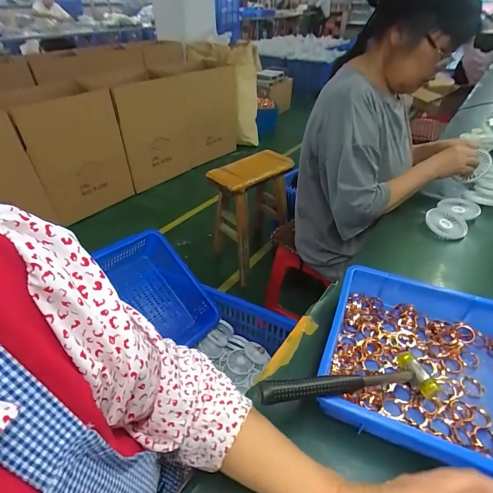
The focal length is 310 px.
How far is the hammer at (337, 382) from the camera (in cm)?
37.4
